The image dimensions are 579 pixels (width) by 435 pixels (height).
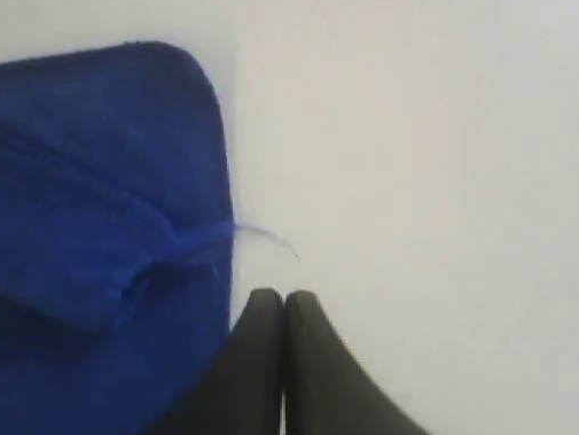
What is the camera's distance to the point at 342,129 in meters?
0.201

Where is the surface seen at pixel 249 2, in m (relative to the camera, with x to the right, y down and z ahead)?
(-0.015, -0.079, 0.203)

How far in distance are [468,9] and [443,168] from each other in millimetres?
55

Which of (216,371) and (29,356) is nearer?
(216,371)

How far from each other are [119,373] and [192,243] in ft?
0.182

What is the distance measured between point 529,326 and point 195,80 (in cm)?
14.6

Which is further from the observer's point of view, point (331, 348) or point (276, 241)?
point (276, 241)

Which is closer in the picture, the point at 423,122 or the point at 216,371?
the point at 216,371

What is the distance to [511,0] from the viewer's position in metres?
0.191

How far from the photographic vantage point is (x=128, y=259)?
0.211 metres

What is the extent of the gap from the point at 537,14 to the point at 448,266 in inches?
3.57

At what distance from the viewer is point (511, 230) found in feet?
0.640

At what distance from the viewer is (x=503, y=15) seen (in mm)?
192

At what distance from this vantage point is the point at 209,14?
0.673ft

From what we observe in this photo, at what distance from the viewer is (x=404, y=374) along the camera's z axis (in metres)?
0.202

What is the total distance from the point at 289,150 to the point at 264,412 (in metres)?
0.138

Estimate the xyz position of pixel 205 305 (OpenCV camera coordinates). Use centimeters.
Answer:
(-3.1, 3.2, 21.0)

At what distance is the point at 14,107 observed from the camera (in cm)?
21.5

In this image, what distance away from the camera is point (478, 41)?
0.635 ft

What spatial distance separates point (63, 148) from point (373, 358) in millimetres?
138

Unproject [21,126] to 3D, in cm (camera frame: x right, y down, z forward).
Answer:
(-10.3, -3.5, 21.5)
